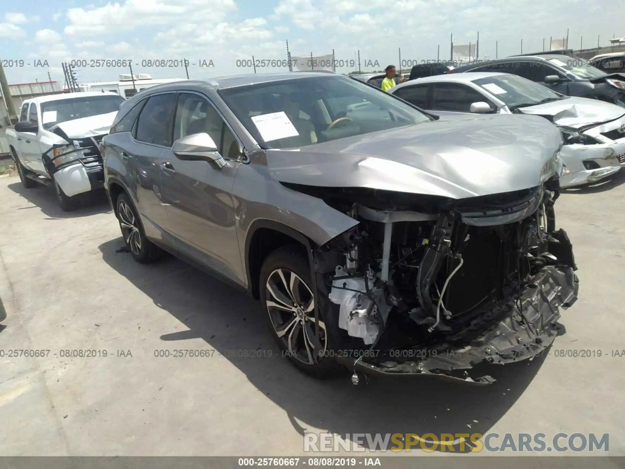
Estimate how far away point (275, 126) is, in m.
3.311
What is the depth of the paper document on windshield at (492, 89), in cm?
723.0
